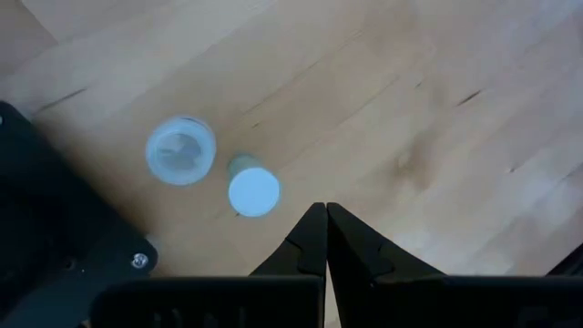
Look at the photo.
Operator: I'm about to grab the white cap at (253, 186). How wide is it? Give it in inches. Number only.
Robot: 1.0
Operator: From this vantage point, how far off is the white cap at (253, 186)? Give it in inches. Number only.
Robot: 6.0
